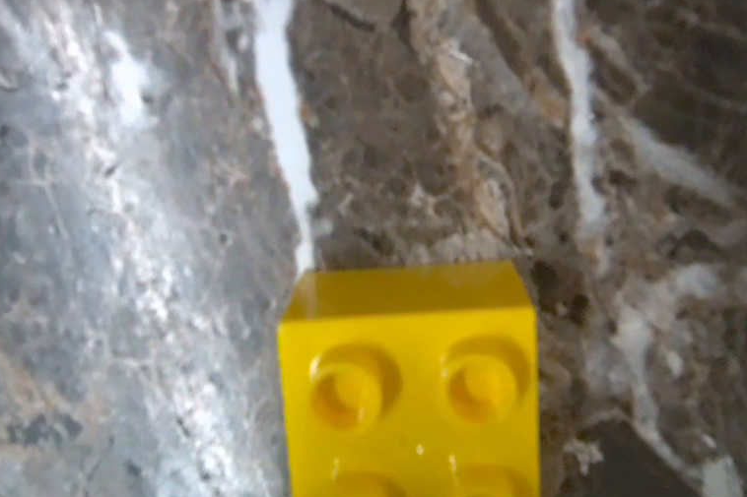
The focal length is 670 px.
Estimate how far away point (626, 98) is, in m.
0.096
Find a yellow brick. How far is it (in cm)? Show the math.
Pixel: (407, 348)
Endpoints: (291, 476), (538, 468)
Size in pixels = √((538 − 291)² + (476 − 468)²) = 247 px
True size ≈ 3.1 cm
Distance from the camera = focal length × true size / size in pixels = 670 × 3.1 / 247 = 8.4 cm
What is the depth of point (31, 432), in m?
0.103
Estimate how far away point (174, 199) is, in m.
0.097
